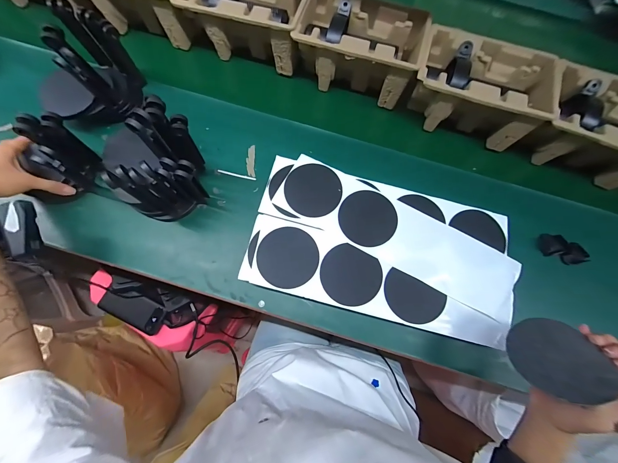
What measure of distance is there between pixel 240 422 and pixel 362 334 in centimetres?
19.6

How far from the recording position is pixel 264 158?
48.5 cm

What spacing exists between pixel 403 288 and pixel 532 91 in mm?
435

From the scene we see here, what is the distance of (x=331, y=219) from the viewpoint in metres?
0.424

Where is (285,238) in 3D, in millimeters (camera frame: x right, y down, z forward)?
(-37, 12, 419)

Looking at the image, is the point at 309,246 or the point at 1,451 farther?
the point at 309,246

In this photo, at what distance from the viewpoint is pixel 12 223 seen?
1.052ft

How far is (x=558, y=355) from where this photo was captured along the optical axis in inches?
11.61

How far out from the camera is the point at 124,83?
0.472 m

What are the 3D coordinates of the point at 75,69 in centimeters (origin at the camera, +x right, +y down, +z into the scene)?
(-33.4, -23.1, 37.9)

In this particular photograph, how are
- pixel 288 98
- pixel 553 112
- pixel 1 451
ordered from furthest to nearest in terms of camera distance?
pixel 288 98 → pixel 553 112 → pixel 1 451

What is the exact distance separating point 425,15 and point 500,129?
0.249 meters

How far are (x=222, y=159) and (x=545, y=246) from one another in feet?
1.937

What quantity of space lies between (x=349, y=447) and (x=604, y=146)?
0.574 metres

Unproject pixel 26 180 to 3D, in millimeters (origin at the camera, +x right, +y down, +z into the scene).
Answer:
(-401, -72, 376)

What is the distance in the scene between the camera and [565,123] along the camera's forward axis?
0.445 m

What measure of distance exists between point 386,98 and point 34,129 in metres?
0.551

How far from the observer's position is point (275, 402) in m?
0.380

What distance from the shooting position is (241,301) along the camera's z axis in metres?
0.413

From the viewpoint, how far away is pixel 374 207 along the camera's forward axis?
42.9cm

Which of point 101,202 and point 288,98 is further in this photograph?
point 288,98

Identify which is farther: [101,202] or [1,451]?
[101,202]

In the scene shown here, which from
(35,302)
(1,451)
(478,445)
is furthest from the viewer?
(35,302)
